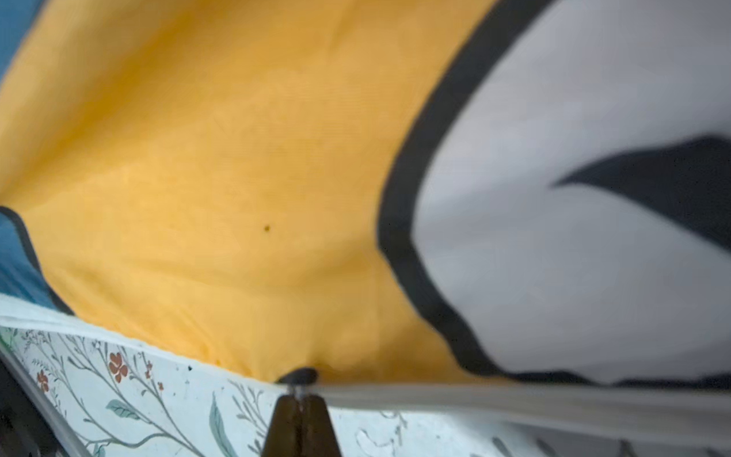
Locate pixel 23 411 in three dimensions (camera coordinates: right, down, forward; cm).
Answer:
(-22.8, 11.4, 23.0)

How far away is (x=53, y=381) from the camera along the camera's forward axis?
23.4 centimetres

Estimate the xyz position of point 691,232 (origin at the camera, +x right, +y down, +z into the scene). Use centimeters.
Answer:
(6.3, 0.0, 8.8)

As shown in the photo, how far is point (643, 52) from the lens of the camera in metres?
0.07

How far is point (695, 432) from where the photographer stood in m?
0.10

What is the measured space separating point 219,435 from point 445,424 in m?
0.10

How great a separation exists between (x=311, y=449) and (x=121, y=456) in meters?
0.20

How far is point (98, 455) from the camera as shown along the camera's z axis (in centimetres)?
21.4

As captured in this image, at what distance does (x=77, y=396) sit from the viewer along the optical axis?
222mm

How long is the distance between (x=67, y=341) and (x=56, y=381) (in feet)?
0.11

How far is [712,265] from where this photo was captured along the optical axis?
8.9 centimetres

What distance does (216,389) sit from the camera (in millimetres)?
169

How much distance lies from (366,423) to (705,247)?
0.10 m

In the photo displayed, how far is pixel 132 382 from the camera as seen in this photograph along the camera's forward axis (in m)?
0.20

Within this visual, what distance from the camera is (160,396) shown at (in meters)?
0.19

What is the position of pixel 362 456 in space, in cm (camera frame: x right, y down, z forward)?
(-0.2, 7.4, 14.2)
